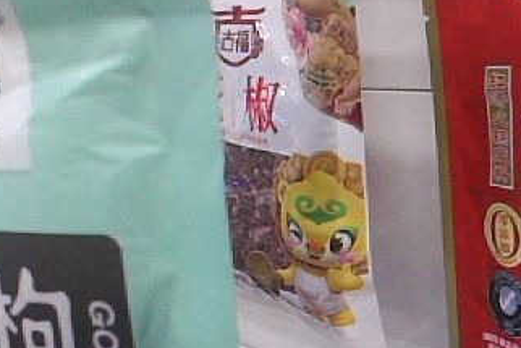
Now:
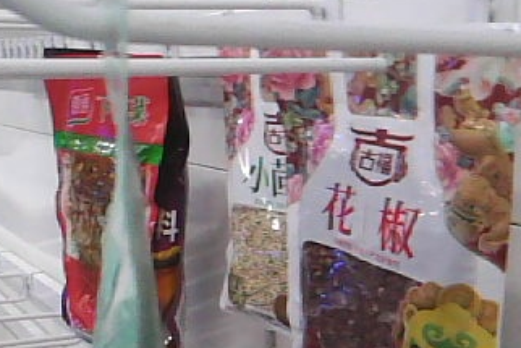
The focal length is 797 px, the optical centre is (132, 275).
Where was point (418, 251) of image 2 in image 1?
[282, 125]
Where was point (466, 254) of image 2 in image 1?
[325, 120]
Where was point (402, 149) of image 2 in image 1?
[256, 23]
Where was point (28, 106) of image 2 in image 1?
out of view
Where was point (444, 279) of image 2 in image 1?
[308, 148]
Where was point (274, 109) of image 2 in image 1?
hidden
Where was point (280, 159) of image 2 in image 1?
hidden
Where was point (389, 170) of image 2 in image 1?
[247, 47]
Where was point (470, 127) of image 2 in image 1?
out of view
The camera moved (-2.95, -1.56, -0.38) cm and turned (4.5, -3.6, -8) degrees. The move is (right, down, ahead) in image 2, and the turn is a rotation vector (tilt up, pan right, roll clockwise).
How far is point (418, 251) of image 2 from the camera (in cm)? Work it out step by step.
Same point in image 1: (282, 125)
Lens distortion: small
Without the rotation = (282, 125) rotated by (-4.5, 3.6, 8) degrees = (348, 213)
Shift in x = 348 - 418 = -70 px
Pixels from centre = 348 - 132 = 216 px
Depth = (focal length * move right - pixels from centre * move ahead) / shift = (797 * (-2.95) - 216 * (-0.38)) / (-70) = (-2351.15 - (-82.08)) / (-70) = -2269.07 / (-70) = 32.4 cm
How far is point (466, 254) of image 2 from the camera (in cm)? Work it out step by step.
Same point in image 1: (325, 120)
Lens distortion: small
Without the rotation = (325, 120) rotated by (-4.5, 3.6, 8) degrees = (392, 214)
Shift in x = 392 - 466 = -74 px
Pixels from centre = 392 - 132 = 260 px
Depth = (focal length * move right - pixels from centre * move ahead) / shift = (797 * (-2.95) - 260 * (-0.38)) / (-74) = (-2351.15 - (-98.8)) / (-74) = -2252.35 / (-74) = 30.4 cm
